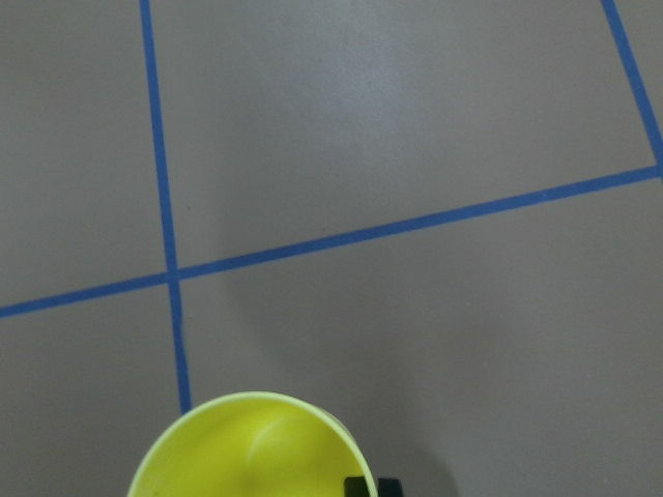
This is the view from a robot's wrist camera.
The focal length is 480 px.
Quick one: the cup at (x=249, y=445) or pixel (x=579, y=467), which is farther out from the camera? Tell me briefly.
Farther: pixel (x=579, y=467)
